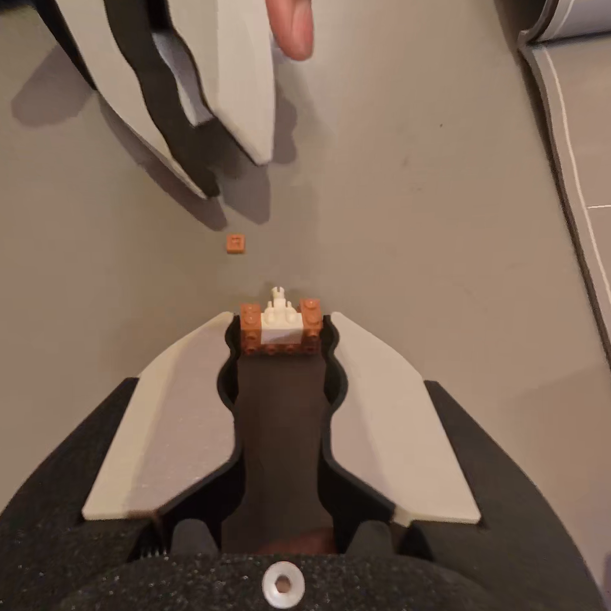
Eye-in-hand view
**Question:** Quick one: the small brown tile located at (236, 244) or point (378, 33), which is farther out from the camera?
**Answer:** Point (378, 33) is deeper.

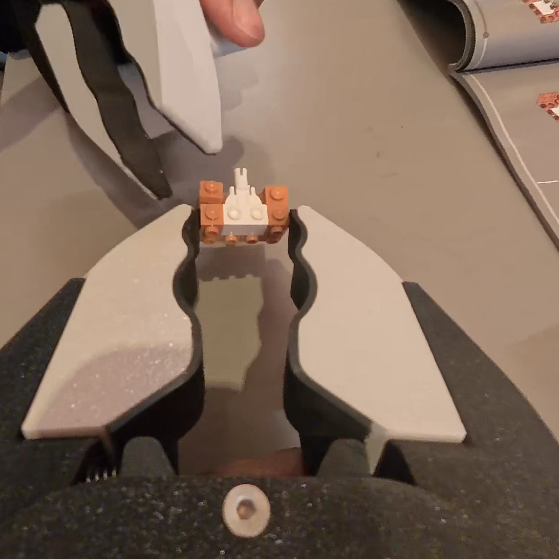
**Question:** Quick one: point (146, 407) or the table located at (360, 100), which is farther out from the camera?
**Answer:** The table located at (360, 100) is deeper.

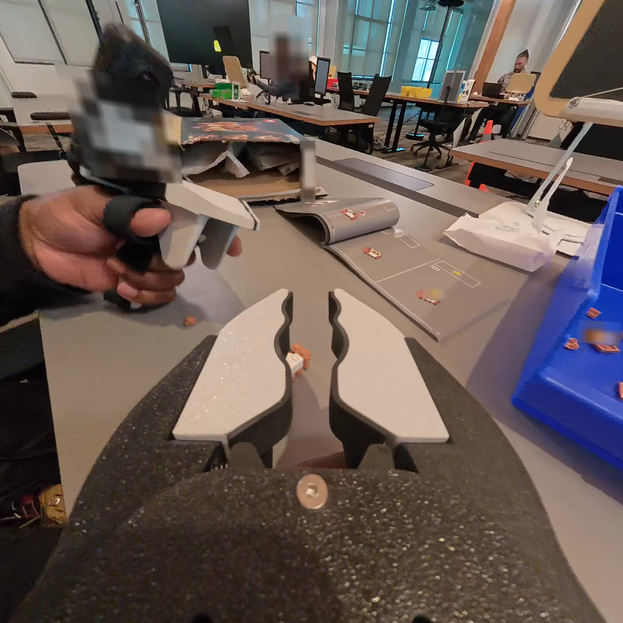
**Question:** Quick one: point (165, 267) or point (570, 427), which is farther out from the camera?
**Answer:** Point (165, 267) is deeper.

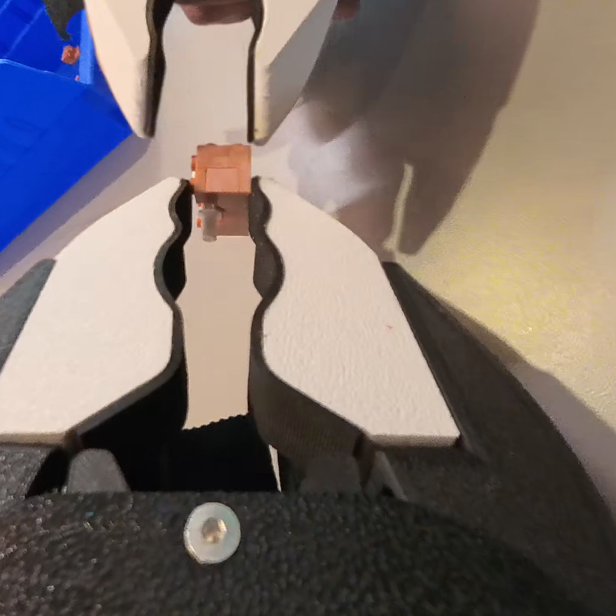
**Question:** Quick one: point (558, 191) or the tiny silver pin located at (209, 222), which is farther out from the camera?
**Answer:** Point (558, 191) is deeper.

